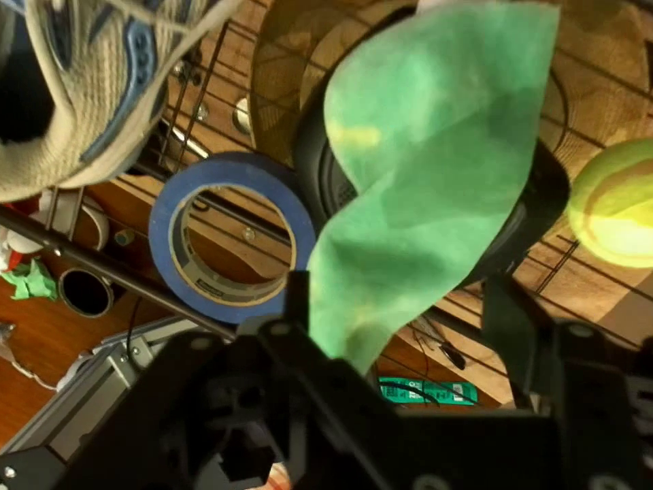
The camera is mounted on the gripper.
(1) How much further from the lens than pixel <242, 407> is the black alarm clock at <538, 201> (cm)? A rough figure will do.
Solution: 14 cm.
(2) What is the distance between the camera and the tennis ball at <647, 203> (cm)? A rough figure will do.
Solution: 23 cm.
(3) Find which of pixel <393, 54> and pixel <321, 432> lies farther from the camera.
Solution: Pixel <393, 54>.
(4) Is pixel <132, 131> located more distant from the camera compared to pixel <518, 79>?
Solution: Yes.
(5) Do you think pixel <277, 367> or pixel <249, 141> is closer to the camera?
Solution: Pixel <277, 367>.
(6) What is the direct line distance between pixel <249, 141> and the tennis ball at <647, 203> (cm)? A rough figure will do.
Solution: 47 cm.
(7) dist pixel <518, 79> to the black alarm clock at <538, 201> (cm)? A rough figure will do.
Solution: 7 cm.
(8) In the actual world, pixel <242, 407> is how far from pixel <132, 131> (cm)? A rough figure will do.
Solution: 21 cm.
